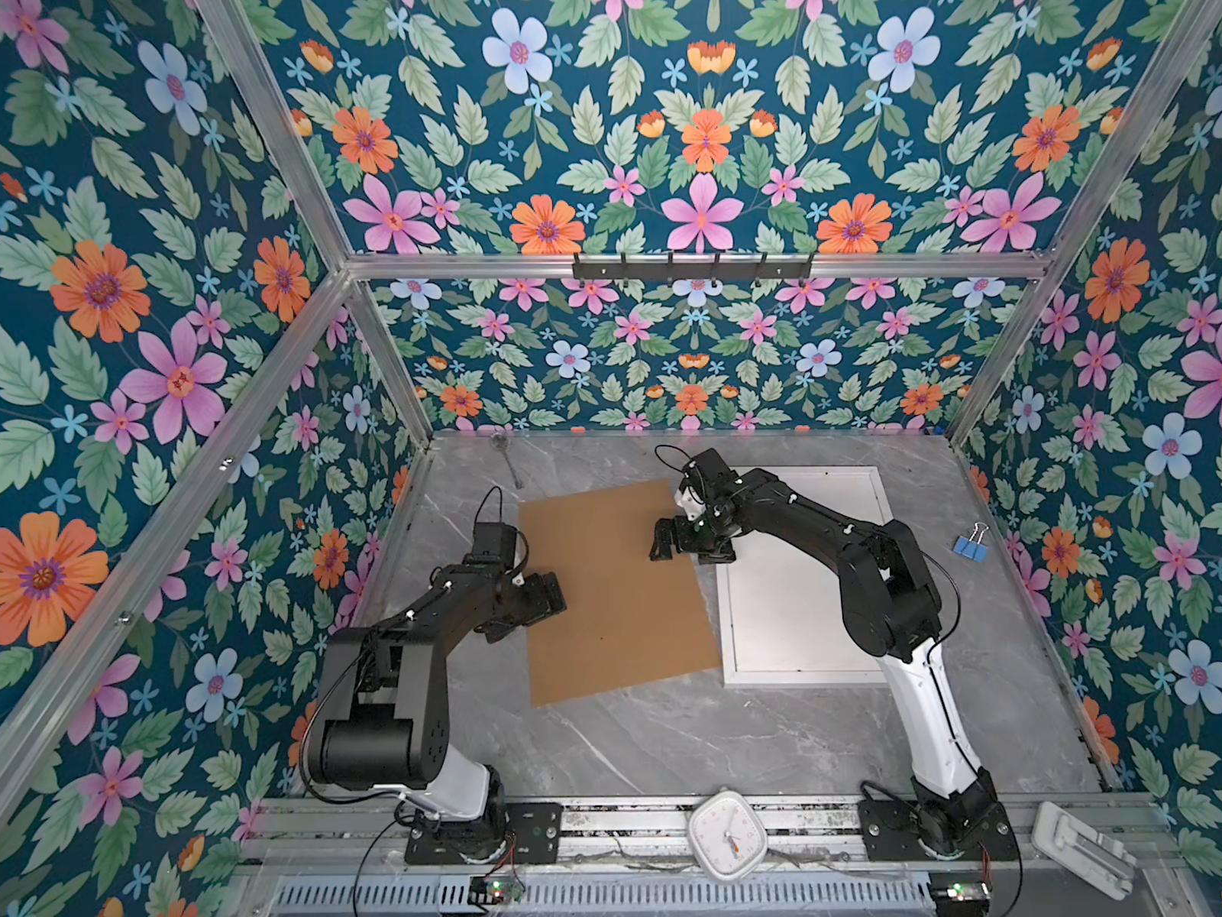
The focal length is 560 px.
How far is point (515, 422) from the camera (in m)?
1.240
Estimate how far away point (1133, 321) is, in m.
0.805
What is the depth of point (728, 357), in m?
1.113
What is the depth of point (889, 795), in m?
0.764
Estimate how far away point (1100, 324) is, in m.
0.869
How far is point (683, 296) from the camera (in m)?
1.010
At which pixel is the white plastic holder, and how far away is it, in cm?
(1067, 839), 72.4 cm
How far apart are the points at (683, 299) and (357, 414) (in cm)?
63.5
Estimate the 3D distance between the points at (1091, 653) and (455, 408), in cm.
126.0
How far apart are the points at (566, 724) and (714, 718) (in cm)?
22.5
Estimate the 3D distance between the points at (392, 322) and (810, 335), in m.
0.793
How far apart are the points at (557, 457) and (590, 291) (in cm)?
35.6
